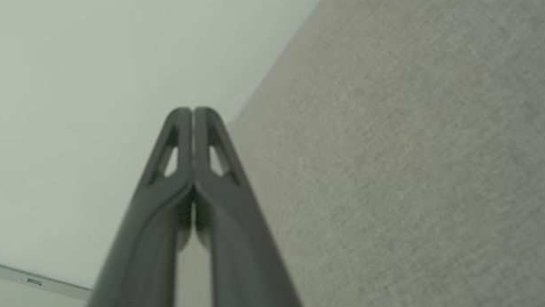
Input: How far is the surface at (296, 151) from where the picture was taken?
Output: About 34.8 centimetres from the camera.
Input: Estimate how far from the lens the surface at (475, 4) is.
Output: 23.6 centimetres from the camera.
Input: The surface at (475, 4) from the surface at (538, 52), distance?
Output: About 5.0 centimetres, straight-line.
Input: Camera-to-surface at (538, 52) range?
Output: Close to 20.0 centimetres.
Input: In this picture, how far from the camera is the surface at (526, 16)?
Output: 20.8 centimetres or so.
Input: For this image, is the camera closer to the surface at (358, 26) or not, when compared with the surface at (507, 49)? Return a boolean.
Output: False
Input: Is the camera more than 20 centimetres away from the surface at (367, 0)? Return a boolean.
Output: True
